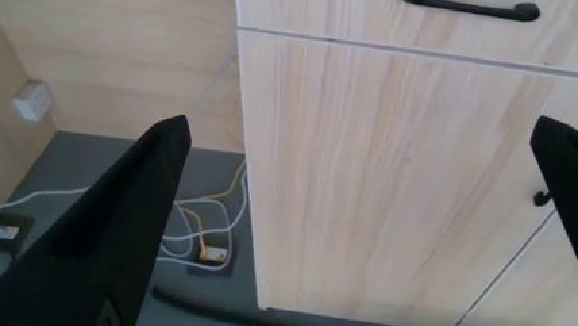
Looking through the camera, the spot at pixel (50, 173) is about 1.337 meters away.
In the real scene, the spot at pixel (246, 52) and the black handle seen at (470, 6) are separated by 0.224 meters, point to point.
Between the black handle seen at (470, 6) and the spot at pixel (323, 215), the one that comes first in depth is the black handle seen at (470, 6).
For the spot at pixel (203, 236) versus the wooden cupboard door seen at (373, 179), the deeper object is the spot at pixel (203, 236).
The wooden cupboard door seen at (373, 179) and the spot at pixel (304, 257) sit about 0.277 meters from each other.
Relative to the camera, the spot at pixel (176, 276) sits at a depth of 1.161 meters.
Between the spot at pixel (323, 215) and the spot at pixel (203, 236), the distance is 0.608 meters.
